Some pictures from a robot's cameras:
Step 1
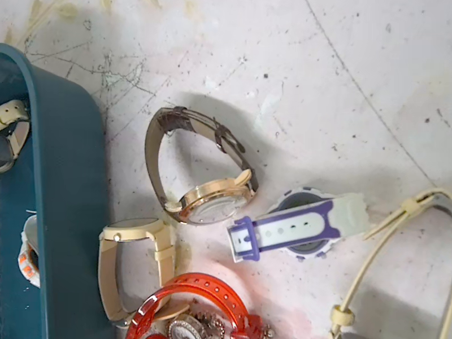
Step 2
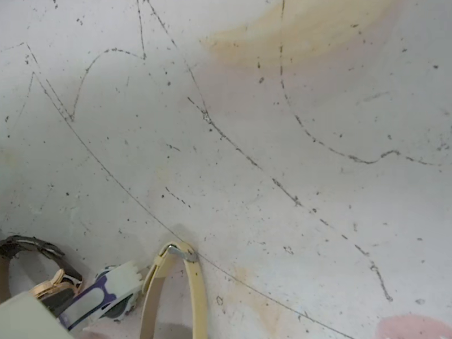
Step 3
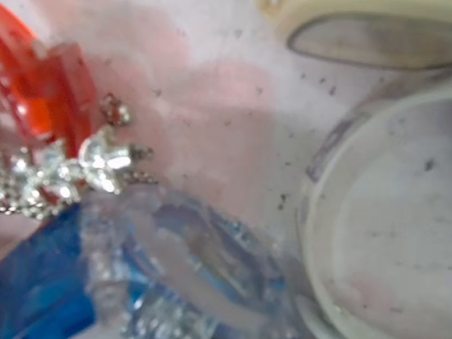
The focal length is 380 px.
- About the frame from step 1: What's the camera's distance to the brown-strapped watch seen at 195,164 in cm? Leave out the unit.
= 23.4
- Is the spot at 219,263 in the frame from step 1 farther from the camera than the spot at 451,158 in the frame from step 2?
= Yes
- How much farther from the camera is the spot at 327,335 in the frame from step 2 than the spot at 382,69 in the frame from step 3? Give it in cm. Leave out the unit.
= 11.7
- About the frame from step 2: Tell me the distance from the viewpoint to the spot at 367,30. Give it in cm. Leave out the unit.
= 19.9
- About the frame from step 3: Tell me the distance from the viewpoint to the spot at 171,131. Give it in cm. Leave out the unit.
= 8.3
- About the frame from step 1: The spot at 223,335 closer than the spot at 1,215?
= Yes
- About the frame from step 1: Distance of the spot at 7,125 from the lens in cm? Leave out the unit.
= 28.8
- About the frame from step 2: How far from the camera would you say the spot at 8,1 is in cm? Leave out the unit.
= 30.6
